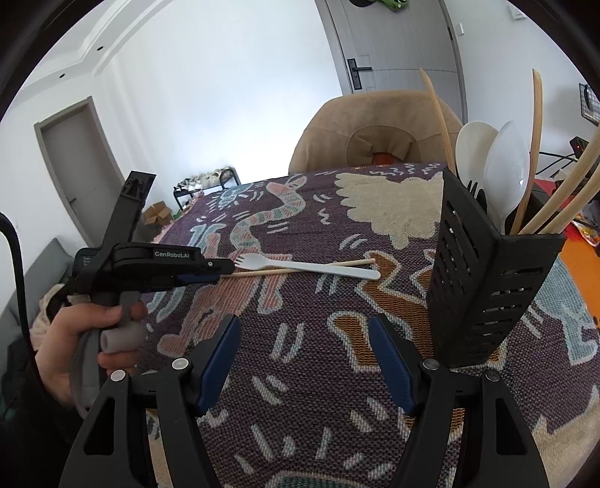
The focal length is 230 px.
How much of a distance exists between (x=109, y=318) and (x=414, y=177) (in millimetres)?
468

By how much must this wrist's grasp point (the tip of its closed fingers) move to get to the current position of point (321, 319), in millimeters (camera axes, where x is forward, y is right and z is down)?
(72, 15, 18)

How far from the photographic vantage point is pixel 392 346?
85 millimetres

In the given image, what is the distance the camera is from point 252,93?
1.35 meters

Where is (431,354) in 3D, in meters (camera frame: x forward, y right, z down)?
(0.147, 0.098, 0.073)

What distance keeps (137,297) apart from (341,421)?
196mm

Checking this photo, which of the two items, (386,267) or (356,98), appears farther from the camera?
(356,98)

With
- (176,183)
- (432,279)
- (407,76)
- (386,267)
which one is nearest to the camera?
(432,279)

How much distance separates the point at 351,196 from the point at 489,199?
11.00 inches

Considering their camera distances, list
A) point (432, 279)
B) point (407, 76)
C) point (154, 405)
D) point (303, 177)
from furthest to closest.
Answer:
point (407, 76) → point (303, 177) → point (432, 279) → point (154, 405)

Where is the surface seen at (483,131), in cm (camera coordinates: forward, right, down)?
(8.4, 10.0, -7.1)

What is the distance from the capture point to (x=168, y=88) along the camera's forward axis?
4.394ft

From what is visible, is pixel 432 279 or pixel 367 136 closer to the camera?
pixel 432 279

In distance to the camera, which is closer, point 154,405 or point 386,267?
point 154,405

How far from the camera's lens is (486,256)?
7.2cm

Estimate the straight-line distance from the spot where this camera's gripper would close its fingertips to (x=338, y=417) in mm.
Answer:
78

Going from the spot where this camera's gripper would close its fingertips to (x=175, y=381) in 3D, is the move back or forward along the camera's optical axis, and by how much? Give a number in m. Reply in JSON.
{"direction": "back", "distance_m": 0.069}

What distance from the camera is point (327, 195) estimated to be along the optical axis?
1.261ft

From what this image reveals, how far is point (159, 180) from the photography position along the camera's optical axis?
205.8 cm

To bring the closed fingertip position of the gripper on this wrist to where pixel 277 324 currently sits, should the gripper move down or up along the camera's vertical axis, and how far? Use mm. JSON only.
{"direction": "down", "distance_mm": 25}

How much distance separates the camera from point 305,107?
1376mm

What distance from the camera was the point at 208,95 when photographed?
138.3 centimetres

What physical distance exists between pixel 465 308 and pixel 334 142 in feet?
2.01

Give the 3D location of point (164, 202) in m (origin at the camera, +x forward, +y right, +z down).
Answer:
(2.267, -1.613, -0.651)

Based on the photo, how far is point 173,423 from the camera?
0.144 feet

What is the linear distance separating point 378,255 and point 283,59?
1.64m

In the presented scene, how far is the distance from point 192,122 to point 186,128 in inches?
3.44
